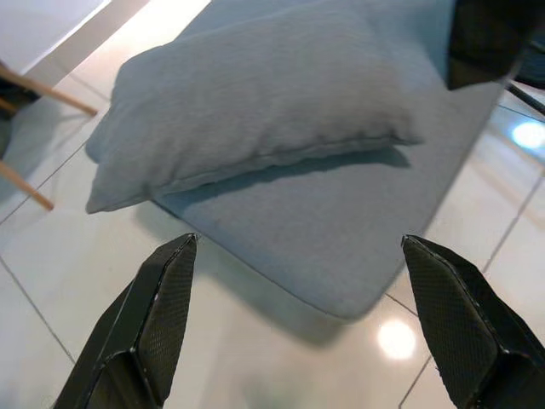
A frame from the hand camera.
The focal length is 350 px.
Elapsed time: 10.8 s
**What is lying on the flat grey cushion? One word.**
Pillow

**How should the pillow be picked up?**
Pinch an edge or corner gently

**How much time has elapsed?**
10.8 seconds have elapsed.

**closer to camera: the spot at pixel (526,361) or the spot at pixel (20,320)?**
The spot at pixel (526,361)

**Which of the pillow at (256,102) and the spot at pixel (276,310) is at the front, depth-wise?**
The pillow at (256,102)

**Estimate the true distance between the spot at pixel (523,208) and the pillow at (256,102). No need to be exact.**
666 mm

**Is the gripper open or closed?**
It is open

